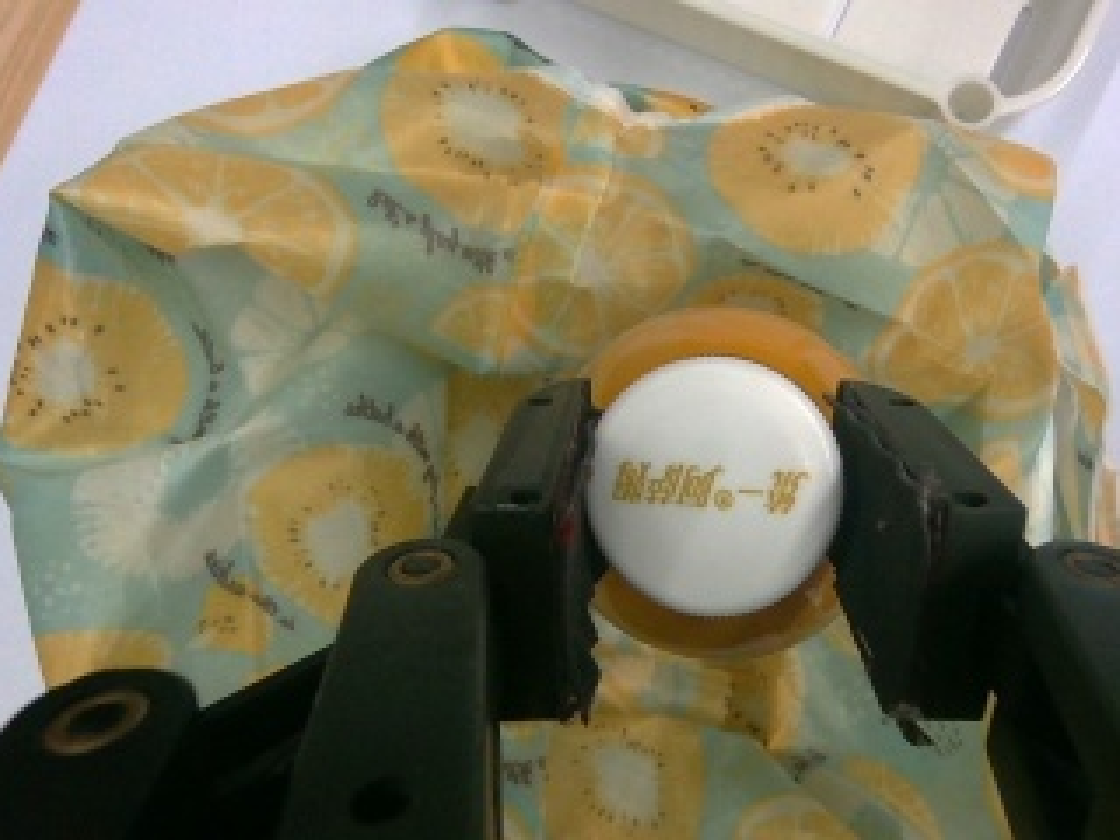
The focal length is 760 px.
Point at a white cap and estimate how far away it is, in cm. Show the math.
Location: (719, 484)
Endpoints: (715, 358), (715, 614)
Size in the image = 614 - 358 = 256 px
Physical size: about 3.2 cm
Distance = focal length * physical size / size in the image = 760 * 3.2 / 256 = 9.5 cm
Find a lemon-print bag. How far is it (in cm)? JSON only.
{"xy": [372, 243], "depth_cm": 16.5}
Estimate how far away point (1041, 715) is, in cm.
6.8
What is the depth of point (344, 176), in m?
0.167
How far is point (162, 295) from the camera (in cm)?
16.4
